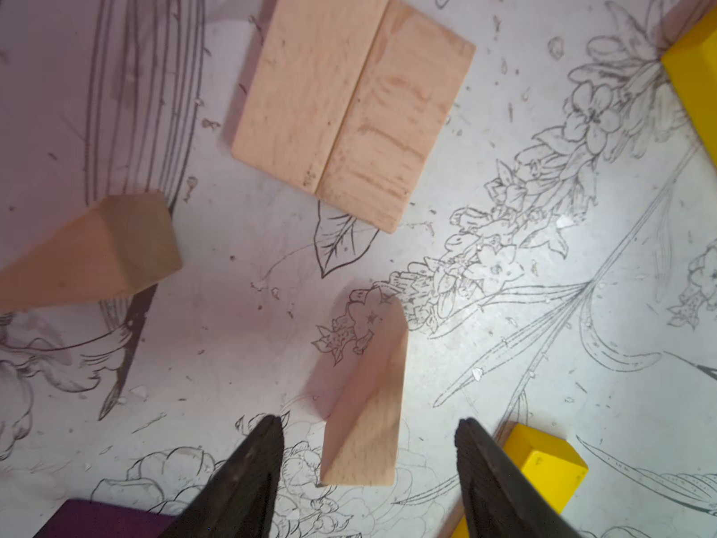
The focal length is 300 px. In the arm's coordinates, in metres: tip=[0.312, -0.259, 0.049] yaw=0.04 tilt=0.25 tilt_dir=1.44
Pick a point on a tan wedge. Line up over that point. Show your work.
Tan wedge: pixel (365, 405)
Where the gripper would land: (371, 415)
Offset right in the picture ≈ -0.002 m
Offset up in the picture ≈ 0.003 m
Picture right, in the arm's axes = (cos(yaw), sin(yaw)) = (cos(0.04), sin(0.04)) = (0.999, 0.040)
Picture up, in the arm's axes = (-sin(yaw), cos(yaw)) = (-0.040, 0.999)
Move = offset right · picture right + offset up · picture up = -0.002 · (0.999, 0.040) + 0.003 · (-0.040, 0.999) = (-0.002, 0.003) m
Target = tip + move = (0.312, -0.259) + (-0.002, 0.003) = (0.310, -0.256) m
Length of the move = √((-0.002)² + 0.003²) = 0.004 m
Lined up before the move (within 0.02 m)? 0.004 < 0.02, so yes
